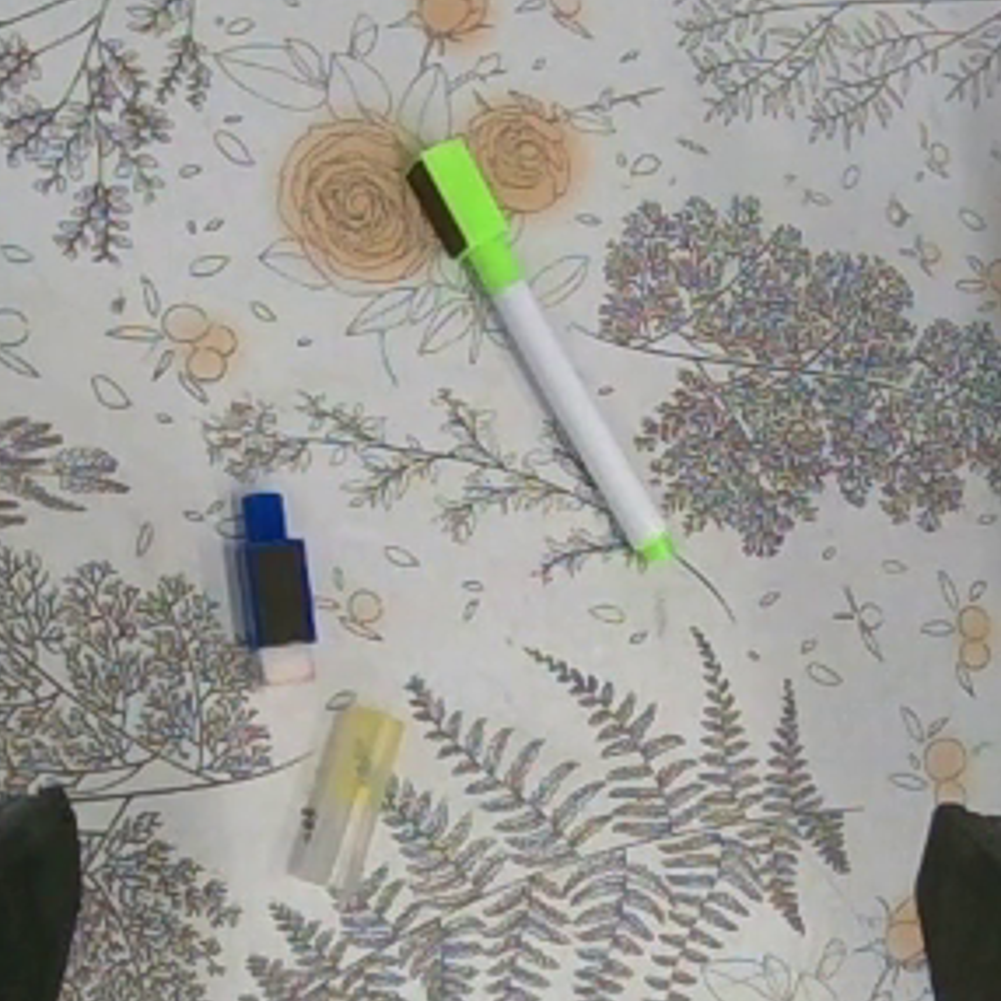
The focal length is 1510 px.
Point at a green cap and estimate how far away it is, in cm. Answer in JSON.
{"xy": [442, 180], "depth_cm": 33.5}
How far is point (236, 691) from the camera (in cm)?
32.1
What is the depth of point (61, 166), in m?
0.318
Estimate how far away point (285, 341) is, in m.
0.332
